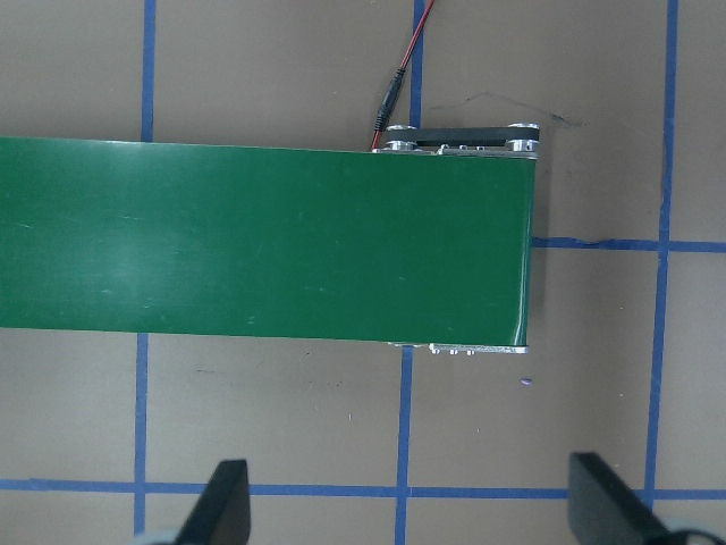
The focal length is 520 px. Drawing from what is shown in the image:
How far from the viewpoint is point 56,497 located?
0.487 meters

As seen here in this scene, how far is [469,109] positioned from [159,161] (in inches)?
10.77

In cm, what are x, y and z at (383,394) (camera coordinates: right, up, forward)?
(1.5, -11.5, 49.2)

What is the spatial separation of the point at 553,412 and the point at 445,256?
0.657 feet

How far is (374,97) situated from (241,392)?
298 millimetres

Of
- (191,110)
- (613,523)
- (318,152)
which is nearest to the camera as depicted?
(613,523)

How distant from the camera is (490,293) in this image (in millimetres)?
423

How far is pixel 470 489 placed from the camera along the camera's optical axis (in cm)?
49.8

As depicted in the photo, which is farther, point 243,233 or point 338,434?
point 338,434

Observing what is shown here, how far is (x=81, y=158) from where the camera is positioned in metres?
0.410

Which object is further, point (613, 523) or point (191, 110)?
point (191, 110)

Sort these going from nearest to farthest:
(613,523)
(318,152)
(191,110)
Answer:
(613,523) → (318,152) → (191,110)

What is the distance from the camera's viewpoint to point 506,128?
0.416 metres

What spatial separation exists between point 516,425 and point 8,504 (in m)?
0.482

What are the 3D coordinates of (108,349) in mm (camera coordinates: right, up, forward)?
(-238, -71, 482)

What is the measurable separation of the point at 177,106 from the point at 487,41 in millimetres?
288

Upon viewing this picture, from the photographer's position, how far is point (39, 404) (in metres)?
0.482

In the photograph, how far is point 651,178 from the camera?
0.490 metres

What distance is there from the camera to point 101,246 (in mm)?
414

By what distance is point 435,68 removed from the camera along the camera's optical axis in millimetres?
480

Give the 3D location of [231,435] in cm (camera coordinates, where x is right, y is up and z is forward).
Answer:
(-12.6, -15.2, 48.9)

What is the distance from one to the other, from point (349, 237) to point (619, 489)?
1.033 feet

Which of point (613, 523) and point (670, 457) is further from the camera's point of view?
point (670, 457)
